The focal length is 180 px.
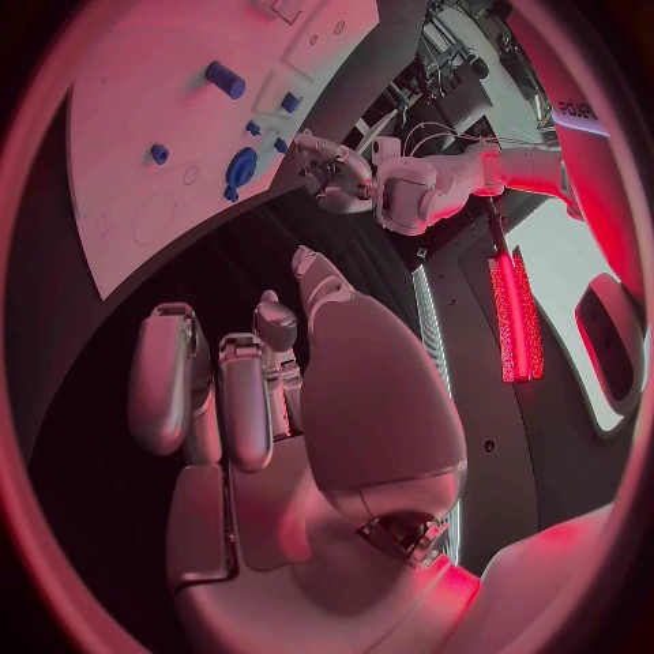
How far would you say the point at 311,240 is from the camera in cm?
101.2

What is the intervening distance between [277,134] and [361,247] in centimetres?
148.4

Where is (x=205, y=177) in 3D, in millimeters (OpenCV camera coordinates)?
(-160, -163, 191)

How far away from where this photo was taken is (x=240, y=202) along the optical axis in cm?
33.8

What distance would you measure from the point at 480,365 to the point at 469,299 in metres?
0.746

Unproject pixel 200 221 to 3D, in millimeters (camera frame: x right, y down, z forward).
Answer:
(-202, -141, 250)

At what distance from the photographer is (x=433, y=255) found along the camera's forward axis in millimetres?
2746

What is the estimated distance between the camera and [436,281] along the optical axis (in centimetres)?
233.7

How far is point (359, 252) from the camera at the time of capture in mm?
1514

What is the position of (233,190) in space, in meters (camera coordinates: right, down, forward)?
(-0.148, -0.184, 0.257)

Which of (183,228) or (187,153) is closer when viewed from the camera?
(187,153)

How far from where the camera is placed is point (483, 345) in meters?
1.266

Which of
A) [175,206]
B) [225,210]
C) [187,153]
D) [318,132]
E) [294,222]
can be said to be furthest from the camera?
[294,222]

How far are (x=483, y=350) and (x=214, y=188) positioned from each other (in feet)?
6.268

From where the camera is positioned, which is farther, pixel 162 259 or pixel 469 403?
pixel 469 403

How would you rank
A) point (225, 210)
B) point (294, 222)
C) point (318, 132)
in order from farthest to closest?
point (294, 222) → point (318, 132) → point (225, 210)

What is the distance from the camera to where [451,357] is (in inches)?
59.36

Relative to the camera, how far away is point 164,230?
0.182m

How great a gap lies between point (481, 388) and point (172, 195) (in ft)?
5.935

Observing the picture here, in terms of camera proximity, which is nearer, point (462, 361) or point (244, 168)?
point (244, 168)

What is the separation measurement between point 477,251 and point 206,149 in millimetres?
2862

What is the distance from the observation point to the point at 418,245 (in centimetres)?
276.8

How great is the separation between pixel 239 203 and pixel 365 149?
1596 millimetres
